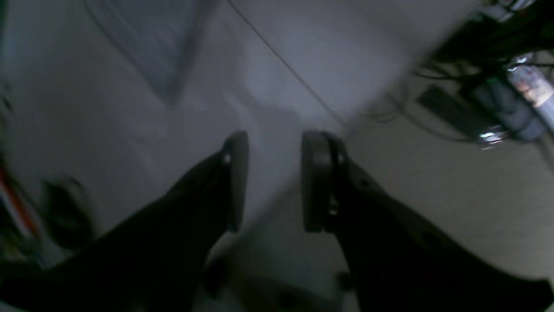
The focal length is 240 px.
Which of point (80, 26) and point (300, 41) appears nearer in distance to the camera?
point (300, 41)

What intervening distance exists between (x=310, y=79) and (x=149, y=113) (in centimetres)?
15.0

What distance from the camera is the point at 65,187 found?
0.342 metres

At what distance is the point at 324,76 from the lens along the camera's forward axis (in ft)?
0.420

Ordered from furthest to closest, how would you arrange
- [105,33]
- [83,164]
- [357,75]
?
[83,164], [105,33], [357,75]

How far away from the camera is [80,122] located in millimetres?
259

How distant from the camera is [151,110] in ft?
0.664

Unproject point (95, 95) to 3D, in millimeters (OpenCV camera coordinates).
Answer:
(-185, -62, 231)

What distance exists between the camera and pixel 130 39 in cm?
18.7

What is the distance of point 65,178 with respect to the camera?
0.331 meters

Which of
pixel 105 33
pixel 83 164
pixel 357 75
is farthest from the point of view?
pixel 83 164

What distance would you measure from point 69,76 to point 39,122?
13.4 cm

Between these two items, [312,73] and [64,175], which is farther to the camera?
[64,175]

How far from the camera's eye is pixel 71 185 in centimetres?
33.0

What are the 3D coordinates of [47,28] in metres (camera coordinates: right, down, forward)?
(-0.237, -0.131, 0.232)

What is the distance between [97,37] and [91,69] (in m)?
0.034

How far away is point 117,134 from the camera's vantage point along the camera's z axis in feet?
0.772

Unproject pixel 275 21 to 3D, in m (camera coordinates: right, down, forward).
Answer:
(-0.004, -0.077, 0.132)

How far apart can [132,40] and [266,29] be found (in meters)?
0.124

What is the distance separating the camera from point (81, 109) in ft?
0.822

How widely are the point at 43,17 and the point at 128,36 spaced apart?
132mm

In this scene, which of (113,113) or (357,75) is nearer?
(357,75)
